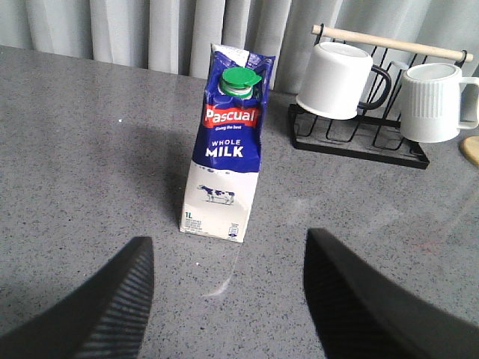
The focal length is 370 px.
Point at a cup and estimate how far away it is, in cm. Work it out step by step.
Pixel: (338, 69)
Opposite edges: (334, 118), (358, 49)
Apparent span = √((358 − 334)² + (118 − 49)²) = 73 px
True span ≈ 10.5 cm
Depth = focal length × true span / apparent span = 370 × 10.5 / 73 = 53.2 cm
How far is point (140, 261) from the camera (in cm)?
10.1
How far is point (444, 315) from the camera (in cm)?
7.1
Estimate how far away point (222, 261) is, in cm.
40.1
